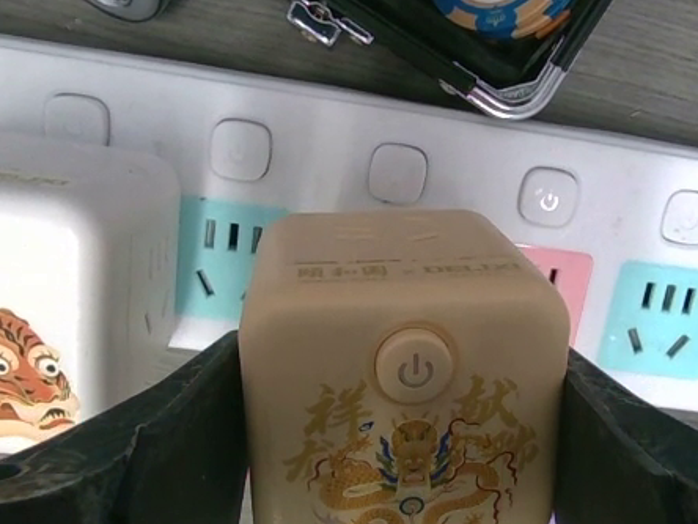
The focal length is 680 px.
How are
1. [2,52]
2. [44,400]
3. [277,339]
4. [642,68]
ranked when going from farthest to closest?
[642,68], [2,52], [44,400], [277,339]

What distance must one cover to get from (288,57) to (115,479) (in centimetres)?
15.3

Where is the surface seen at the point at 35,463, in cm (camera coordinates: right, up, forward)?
(-3.6, -2.3, 8.2)

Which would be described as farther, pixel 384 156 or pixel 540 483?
pixel 384 156

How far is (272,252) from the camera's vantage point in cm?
13.0

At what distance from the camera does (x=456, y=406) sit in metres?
0.113

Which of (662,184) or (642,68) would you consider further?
(642,68)

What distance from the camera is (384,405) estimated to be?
0.368ft

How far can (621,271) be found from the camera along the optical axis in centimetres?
18.9

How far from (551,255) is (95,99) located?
0.420 feet

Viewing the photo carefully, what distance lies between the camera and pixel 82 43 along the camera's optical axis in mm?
207

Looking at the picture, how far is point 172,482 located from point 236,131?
108 millimetres

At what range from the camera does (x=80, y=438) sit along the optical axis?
92mm

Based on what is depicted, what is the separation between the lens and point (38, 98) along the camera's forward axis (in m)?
0.181

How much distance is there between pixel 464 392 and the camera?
0.112m

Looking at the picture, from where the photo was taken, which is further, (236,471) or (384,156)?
(384,156)

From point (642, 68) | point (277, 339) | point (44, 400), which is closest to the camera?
point (277, 339)

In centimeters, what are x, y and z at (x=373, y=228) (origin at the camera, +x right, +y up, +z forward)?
(0.5, 0.7, 14.3)

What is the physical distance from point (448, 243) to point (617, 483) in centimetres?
5.7

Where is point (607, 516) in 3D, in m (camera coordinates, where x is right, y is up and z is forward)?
(0.037, -0.037, 0.094)

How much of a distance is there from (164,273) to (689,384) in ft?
0.510

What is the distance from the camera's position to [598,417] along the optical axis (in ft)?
0.323

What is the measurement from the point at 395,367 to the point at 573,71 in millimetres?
135
